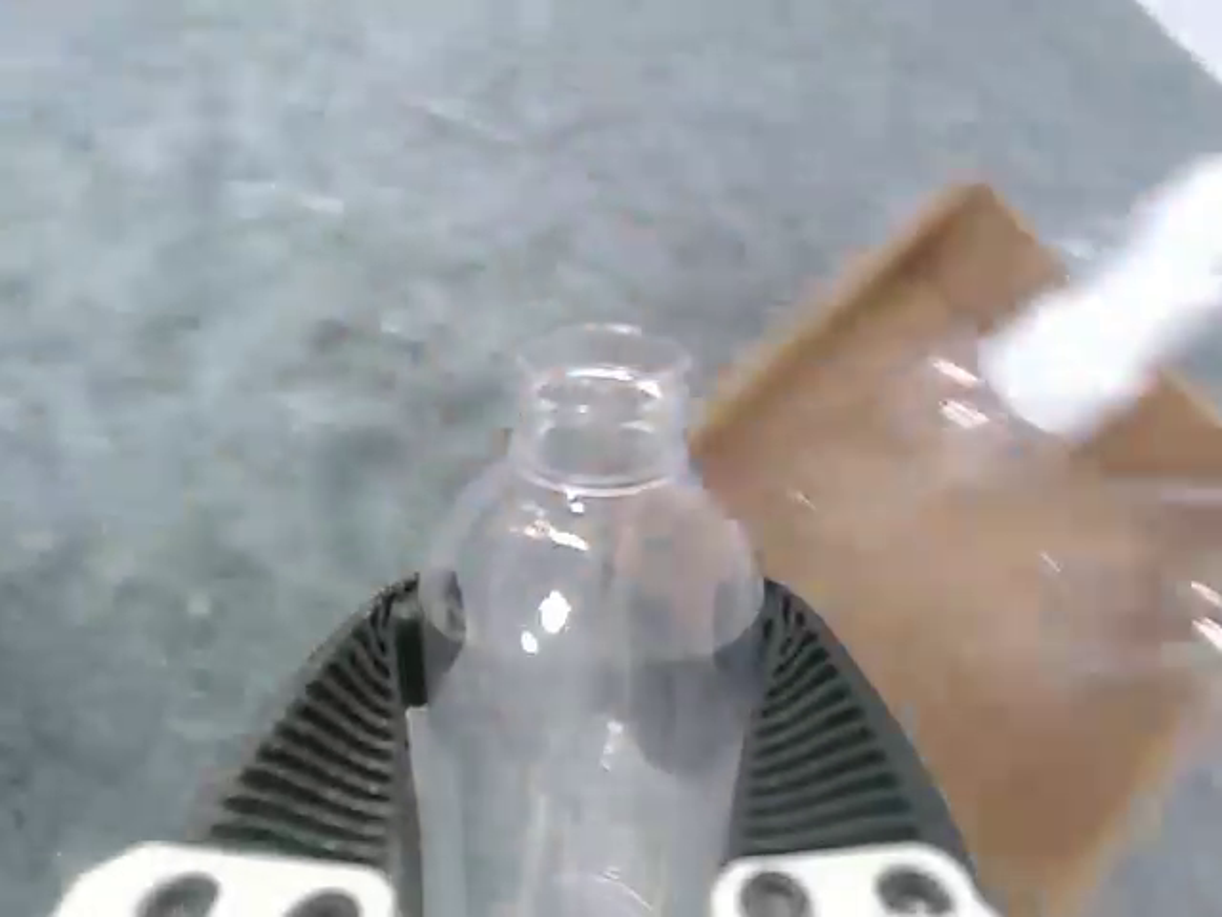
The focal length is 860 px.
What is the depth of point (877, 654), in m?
0.30
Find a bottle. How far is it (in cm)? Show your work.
Position in the image: (592, 591)
Edge pixels: (427, 618), (757, 625)
Size in the image = √((757 - 427)² + (625 - 618)²) = 330 px
Actual size ≈ 4.6 cm
Distance from the camera = focal length · actual size / size in the image = 860 · 4.6 / 330 = 12.0 cm
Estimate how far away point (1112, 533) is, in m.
0.33
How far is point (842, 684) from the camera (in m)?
0.10
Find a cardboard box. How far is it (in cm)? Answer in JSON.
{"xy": [1041, 755], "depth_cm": 29.2}
